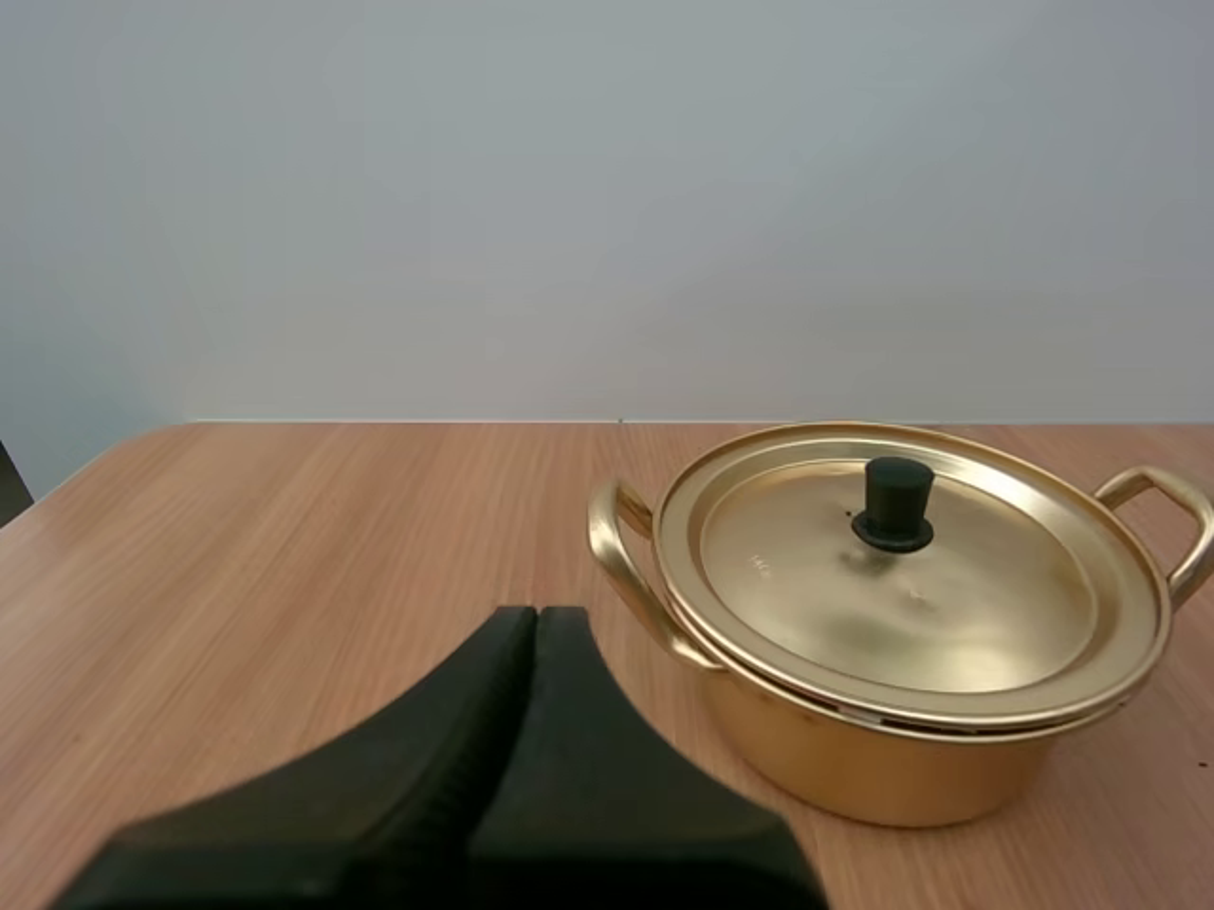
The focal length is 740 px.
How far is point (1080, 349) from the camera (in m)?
0.469
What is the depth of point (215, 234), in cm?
44.9
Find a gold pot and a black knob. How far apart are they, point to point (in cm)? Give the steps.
Gold pot: at (900, 607), depth ~ 23.0 cm
Black knob: at (892, 522), depth ~ 25.0 cm
Gap in the image plane ~ 2.5 cm
Depth gap = 25.0 - 23.0 = 2.0 cm
Straight-line distance = sqrt(gap in the image plane**2 + depth gap**2) = sqrt(2.5**2 + 2.0**2) = 3.2 cm
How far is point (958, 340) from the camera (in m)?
0.469
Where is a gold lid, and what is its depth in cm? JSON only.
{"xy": [1027, 617], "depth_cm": 22.8}
